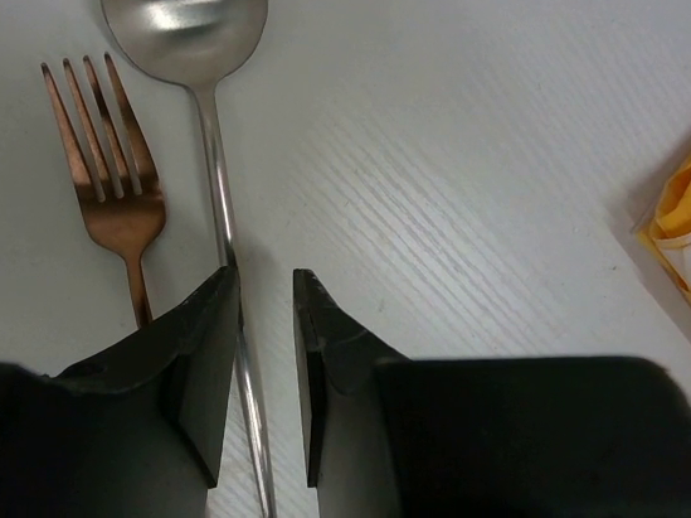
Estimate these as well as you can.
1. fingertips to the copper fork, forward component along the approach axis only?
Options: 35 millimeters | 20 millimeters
20 millimeters
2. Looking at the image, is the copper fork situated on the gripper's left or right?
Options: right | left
left
